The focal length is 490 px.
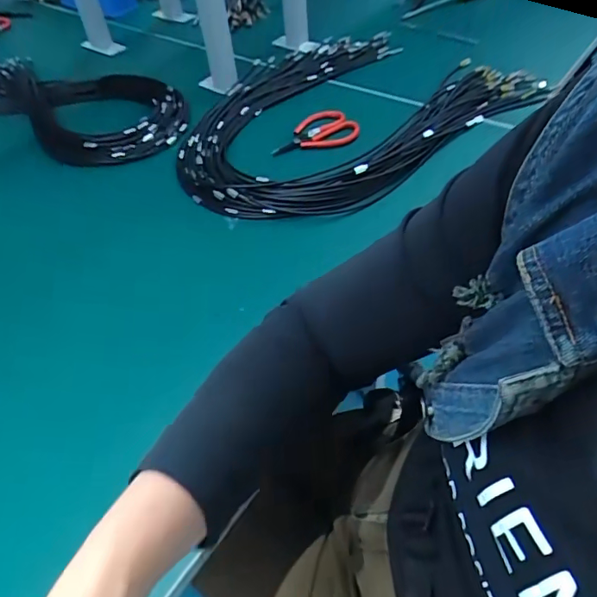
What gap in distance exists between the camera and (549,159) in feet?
0.702

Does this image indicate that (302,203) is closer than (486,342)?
No

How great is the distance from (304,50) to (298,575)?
0.837 meters

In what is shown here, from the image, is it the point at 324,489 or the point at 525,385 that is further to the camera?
the point at 324,489

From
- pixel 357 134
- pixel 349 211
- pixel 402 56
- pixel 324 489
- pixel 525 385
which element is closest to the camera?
pixel 525 385

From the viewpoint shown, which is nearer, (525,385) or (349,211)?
(525,385)

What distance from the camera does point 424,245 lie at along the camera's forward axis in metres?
0.288

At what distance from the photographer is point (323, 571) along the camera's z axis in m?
0.464

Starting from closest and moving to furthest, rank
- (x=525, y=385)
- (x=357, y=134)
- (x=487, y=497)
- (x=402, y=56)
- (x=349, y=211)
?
(x=525, y=385), (x=487, y=497), (x=349, y=211), (x=357, y=134), (x=402, y=56)

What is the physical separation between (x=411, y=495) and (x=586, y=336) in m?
0.246

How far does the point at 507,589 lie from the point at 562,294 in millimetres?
145

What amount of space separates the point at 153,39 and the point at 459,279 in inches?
39.25

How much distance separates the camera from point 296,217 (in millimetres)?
598

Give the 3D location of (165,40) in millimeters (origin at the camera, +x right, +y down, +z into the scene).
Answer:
(-275, -533, 1019)

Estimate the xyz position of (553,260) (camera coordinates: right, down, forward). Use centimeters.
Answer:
(9.6, -1.4, 18.6)

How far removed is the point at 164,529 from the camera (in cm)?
22.4

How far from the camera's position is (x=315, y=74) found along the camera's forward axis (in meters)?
0.834

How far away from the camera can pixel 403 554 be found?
0.361 metres

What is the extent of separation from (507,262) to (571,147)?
2.12 inches

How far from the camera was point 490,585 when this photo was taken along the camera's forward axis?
0.799 ft

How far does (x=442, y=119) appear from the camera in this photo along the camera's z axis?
689mm

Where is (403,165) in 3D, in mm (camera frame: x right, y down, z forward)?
(133, -169, 626)
